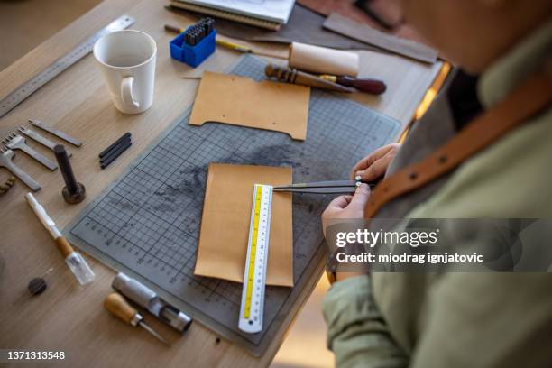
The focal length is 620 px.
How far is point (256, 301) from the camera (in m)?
0.741
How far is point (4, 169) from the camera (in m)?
0.822
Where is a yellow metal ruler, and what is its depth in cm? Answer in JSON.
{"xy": [256, 262], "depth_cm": 77.1}
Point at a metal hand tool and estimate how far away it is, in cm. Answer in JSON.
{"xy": [324, 187], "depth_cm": 85.0}
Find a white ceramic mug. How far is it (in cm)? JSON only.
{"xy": [128, 69], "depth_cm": 83.5}
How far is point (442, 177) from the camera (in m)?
0.635
